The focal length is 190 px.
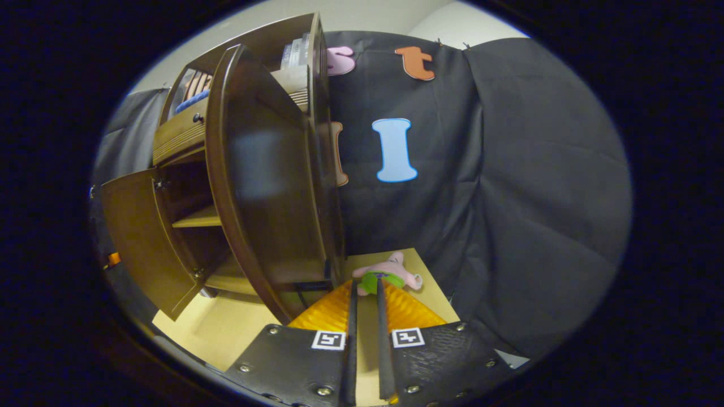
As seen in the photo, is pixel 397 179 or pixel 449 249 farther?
pixel 449 249

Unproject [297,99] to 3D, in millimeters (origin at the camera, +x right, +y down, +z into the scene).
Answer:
(-96, -184, 211)

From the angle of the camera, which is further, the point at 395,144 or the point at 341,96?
the point at 395,144

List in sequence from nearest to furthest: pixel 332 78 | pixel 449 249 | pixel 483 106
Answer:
pixel 332 78
pixel 483 106
pixel 449 249

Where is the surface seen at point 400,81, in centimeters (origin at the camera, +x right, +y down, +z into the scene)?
(15.2, -58.3, 54.9)

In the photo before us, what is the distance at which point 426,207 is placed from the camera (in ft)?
2.57

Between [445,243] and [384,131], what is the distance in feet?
2.35

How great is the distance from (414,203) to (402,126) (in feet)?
1.21

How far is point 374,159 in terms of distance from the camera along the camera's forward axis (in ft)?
2.13

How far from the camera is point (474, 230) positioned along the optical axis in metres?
0.85

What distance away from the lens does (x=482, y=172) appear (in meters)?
0.74

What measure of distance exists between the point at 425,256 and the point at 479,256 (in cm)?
31.7

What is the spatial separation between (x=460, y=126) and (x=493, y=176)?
0.30 metres

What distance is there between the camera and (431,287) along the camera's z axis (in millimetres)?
513

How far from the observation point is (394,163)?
671mm

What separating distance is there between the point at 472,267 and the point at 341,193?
33.97 inches

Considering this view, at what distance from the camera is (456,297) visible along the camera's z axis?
0.94 metres

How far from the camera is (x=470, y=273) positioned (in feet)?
2.81

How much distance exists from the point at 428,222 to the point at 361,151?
0.49m

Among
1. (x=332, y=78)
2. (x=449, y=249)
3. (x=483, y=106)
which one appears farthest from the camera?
(x=449, y=249)

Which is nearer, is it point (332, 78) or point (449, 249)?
point (332, 78)

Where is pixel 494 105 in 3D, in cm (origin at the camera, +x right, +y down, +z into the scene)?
(59.5, -52.2, 52.1)

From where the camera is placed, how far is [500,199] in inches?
24.97
